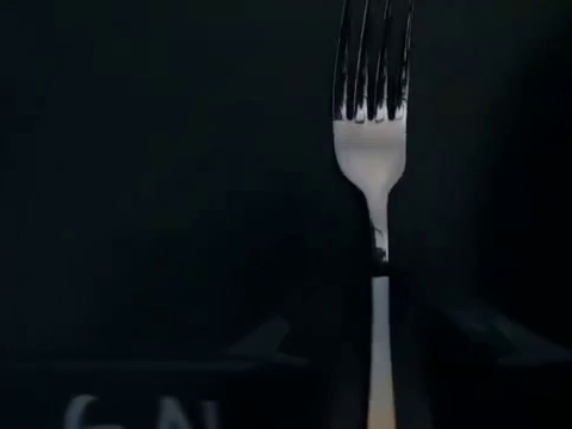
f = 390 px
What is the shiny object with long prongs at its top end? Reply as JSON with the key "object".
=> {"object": "fork"}
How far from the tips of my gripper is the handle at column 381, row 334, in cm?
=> 1.4 centimetres.
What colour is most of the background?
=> Most of the background is very dark, close to black.
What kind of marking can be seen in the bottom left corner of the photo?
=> There are pale, blurry shapes that look like parts of letters, cut off by the bottom edge.
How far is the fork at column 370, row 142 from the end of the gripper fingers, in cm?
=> 4.0 centimetres.
